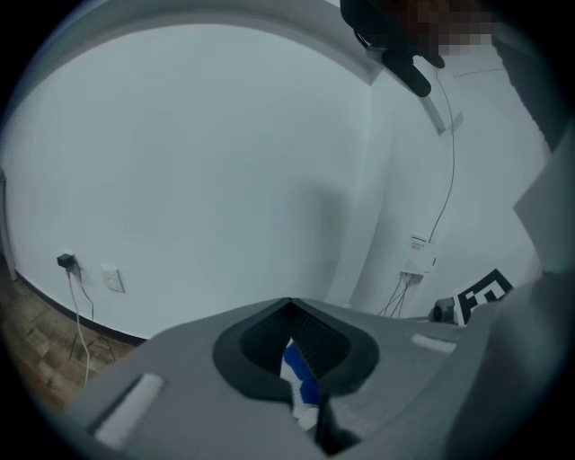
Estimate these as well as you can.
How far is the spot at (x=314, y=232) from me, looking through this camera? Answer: roughly 446 mm
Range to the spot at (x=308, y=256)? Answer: roughly 464 mm
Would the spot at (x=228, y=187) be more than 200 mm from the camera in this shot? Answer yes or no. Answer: yes
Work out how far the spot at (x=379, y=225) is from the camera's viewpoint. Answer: roughly 459 mm
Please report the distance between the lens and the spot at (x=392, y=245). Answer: roughly 497 mm
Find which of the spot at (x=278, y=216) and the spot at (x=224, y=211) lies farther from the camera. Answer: the spot at (x=278, y=216)
